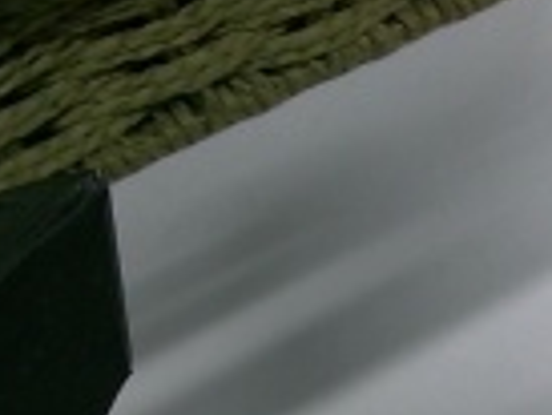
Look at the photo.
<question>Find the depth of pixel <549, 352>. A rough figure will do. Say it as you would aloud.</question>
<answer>Six inches</answer>
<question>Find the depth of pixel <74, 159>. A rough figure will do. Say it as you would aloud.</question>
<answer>Seven inches</answer>
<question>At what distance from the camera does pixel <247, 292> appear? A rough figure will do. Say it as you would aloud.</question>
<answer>Seven inches</answer>
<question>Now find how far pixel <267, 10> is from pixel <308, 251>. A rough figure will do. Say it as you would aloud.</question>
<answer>Two inches</answer>
